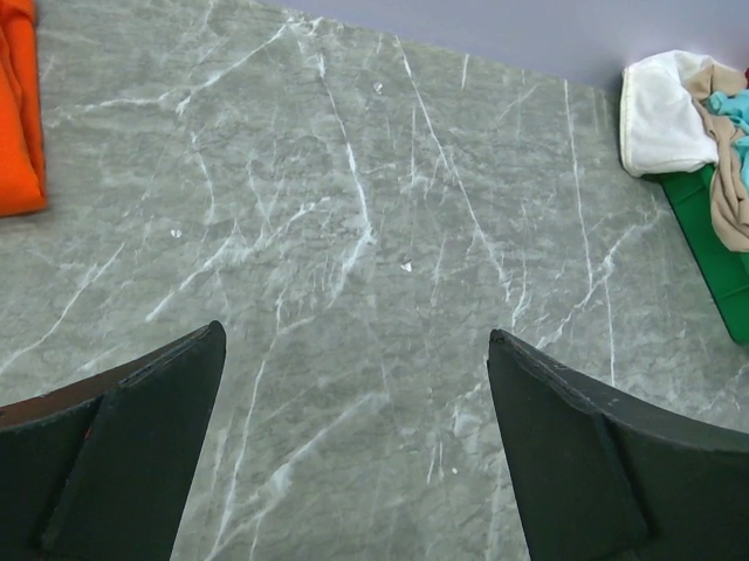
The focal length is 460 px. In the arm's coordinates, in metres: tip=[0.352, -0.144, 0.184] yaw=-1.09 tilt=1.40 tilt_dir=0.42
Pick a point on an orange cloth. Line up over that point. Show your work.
Orange cloth: at (21, 157)
Going straight down, the gripper lands at: (267, 431)
Offset right in the picture ~ -0.173 m
Offset up in the picture ~ 0.142 m
Picture right, in the arm's axes = (cos(yaw), sin(yaw)) = (cos(-1.09), sin(-1.09)) = (0.462, -0.887)
Picture up, in the arm's axes = (-sin(yaw), cos(yaw)) = (0.887, 0.462)
Move = offset right * picture right + offset up * picture up = -0.173 * (0.462, -0.887) + 0.142 * (0.887, 0.462) = (0.046, 0.219) m
Target = tip + move = (0.352, -0.144) + (0.046, 0.219) = (0.398, 0.075) m
Distance to move = sqrt(0.046**2 + 0.219**2) = 0.224 m
Lined up to begin with (within 0.02 m)? 0.224 >= 0.02, so no
